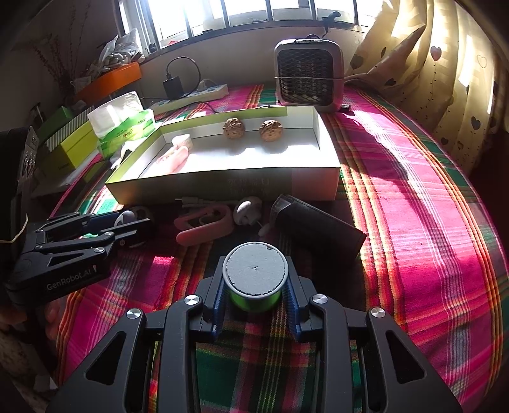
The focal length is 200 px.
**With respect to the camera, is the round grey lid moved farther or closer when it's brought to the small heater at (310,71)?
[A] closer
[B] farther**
B

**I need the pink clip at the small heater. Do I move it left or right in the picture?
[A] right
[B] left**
A

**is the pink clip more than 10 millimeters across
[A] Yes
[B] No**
A

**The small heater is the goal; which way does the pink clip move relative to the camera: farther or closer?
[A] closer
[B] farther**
B

